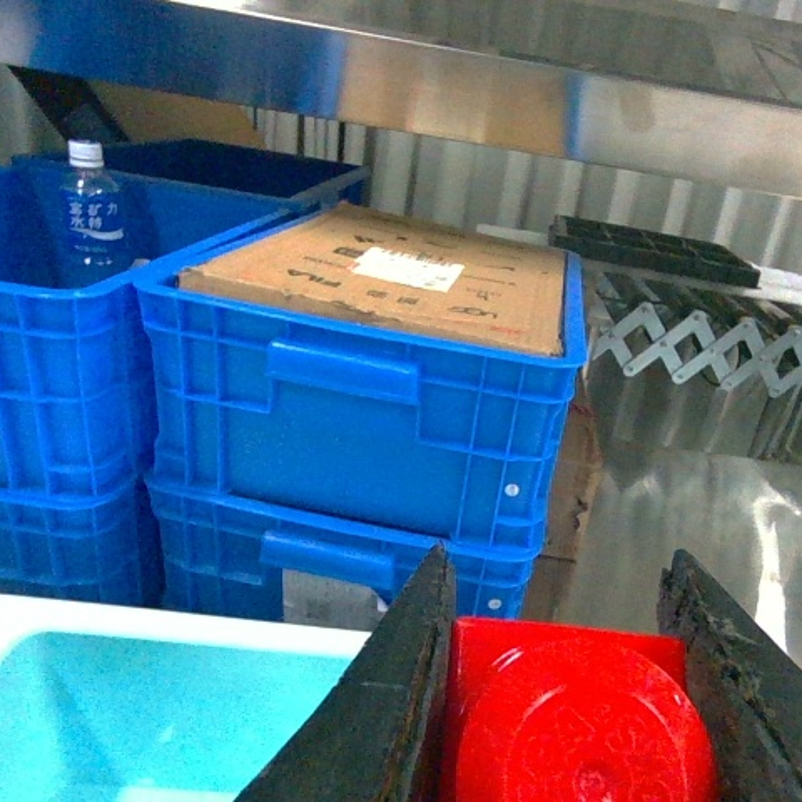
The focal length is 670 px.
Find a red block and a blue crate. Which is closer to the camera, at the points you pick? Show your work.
Red block: at (563, 714), depth ≈ 7.0 cm
Blue crate: at (386, 426), depth ≈ 47.9 cm
Depths: 7.0 < 47.9
Closer: red block
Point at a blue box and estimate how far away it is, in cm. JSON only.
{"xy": [55, 547], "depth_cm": 49.3}
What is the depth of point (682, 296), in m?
1.455
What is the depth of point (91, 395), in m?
0.458
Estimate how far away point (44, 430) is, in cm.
45.8
